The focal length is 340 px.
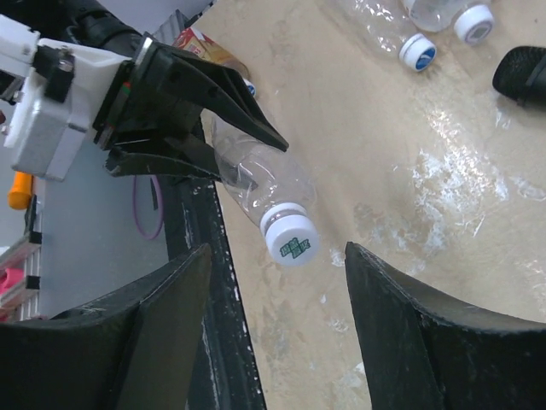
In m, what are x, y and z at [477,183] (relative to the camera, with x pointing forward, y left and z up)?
(0.312, -0.185, 0.025)

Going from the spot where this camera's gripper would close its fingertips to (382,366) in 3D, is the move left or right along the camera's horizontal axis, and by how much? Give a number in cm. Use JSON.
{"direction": "right", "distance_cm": 3.1}

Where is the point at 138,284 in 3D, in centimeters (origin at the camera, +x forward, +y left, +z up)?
(9.7, 4.1, -2.1)

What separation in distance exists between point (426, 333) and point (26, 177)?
1.062m

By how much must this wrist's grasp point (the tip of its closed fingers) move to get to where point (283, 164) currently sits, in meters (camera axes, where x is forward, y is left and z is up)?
(0.091, -0.004, 0.051)

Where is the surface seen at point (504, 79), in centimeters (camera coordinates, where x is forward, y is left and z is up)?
(29.1, -19.7, 11.5)

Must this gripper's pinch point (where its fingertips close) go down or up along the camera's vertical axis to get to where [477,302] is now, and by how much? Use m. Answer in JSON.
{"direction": "down", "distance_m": 0.063}

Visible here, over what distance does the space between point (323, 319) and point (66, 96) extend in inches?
12.04

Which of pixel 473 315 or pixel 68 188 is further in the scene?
pixel 68 188

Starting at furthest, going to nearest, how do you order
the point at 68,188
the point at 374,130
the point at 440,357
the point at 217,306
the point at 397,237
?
the point at 68,188, the point at 217,306, the point at 374,130, the point at 397,237, the point at 440,357

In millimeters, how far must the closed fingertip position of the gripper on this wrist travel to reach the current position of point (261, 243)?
285

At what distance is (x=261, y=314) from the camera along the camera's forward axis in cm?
40.6

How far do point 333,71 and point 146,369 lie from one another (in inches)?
16.98

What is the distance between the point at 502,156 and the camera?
30.6 cm

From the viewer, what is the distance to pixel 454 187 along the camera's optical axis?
32.3 centimetres

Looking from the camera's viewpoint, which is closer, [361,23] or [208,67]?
[208,67]

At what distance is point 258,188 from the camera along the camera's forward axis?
0.217 metres

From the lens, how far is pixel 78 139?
0.162 metres

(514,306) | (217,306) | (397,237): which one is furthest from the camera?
(217,306)

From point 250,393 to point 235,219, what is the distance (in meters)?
0.215

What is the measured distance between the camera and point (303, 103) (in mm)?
450

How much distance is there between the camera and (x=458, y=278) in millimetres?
302

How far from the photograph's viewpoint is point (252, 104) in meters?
0.279

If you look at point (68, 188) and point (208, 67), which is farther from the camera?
point (68, 188)

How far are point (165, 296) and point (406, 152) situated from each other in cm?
32.4

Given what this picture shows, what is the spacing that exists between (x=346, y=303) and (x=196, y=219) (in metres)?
0.261

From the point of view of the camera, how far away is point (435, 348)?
6.2 cm
